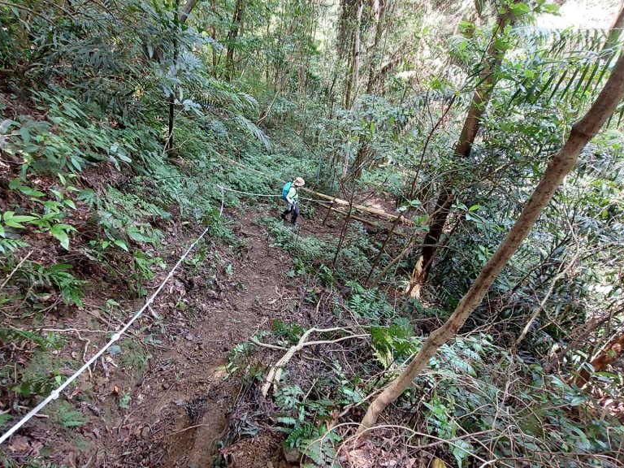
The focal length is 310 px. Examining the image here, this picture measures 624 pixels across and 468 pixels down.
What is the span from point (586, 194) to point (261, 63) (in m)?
11.7

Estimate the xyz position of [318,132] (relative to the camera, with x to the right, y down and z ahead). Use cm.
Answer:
(13, -368, 1129)

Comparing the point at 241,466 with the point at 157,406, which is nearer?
the point at 241,466

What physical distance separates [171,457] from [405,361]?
2.21 metres

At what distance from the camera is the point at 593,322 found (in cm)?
433

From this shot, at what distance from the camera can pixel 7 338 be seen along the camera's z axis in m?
2.00

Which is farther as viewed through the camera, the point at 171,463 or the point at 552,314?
the point at 552,314

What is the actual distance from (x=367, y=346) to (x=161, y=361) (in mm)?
2248

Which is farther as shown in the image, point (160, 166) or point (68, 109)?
point (160, 166)

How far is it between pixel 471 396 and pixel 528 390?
681 mm

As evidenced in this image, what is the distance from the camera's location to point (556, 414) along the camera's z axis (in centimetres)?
292

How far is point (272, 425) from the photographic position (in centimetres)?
248

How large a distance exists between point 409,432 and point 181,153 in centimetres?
574

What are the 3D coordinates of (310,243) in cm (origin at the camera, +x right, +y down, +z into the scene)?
(-8, 20, 659)

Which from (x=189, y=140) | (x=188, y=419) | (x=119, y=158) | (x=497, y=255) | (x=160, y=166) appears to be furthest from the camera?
(x=189, y=140)

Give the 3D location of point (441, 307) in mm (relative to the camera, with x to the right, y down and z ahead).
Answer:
(2293, 1334, 5874)

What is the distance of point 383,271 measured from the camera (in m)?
5.71

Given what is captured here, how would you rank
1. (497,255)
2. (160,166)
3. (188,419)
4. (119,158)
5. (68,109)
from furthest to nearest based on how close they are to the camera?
1. (160,166)
2. (119,158)
3. (68,109)
4. (188,419)
5. (497,255)

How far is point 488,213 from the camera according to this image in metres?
5.37

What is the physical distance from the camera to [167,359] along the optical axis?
123 inches

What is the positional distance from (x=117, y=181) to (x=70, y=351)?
225 centimetres

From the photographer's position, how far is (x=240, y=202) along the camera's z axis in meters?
7.07

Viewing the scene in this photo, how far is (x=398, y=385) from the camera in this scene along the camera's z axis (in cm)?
218
